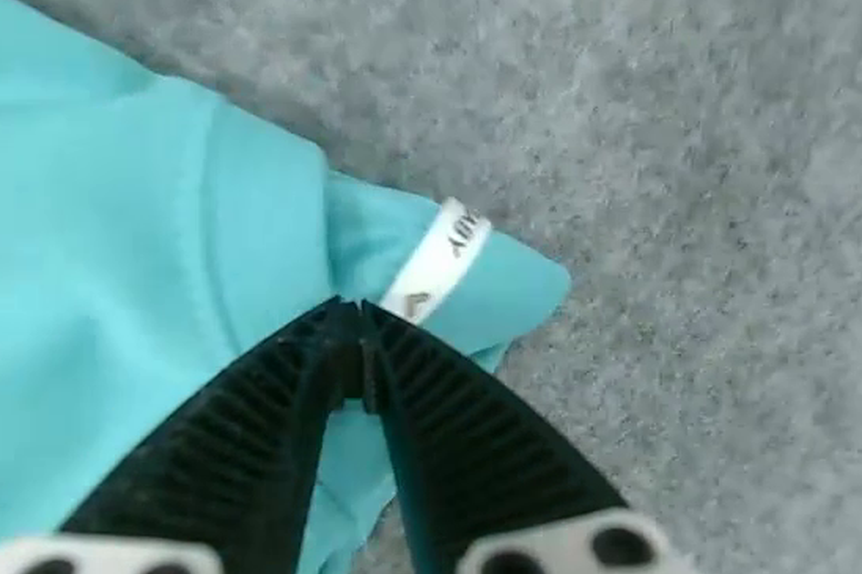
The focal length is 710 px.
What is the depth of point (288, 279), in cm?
13.1
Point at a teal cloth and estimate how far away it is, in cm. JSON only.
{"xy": [87, 266], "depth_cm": 12.8}
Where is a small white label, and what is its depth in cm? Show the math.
Position in the image: (441, 258)
Edges: (415, 250), (460, 279)
Size in pixels = √((460 - 415)² + (279 - 250)²) = 54 px
Physical size ≈ 1.0 cm
Distance = focal length · physical size / size in pixels = 710 · 1.0 / 54 = 13.1 cm
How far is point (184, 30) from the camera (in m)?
0.131
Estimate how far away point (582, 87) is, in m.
0.155
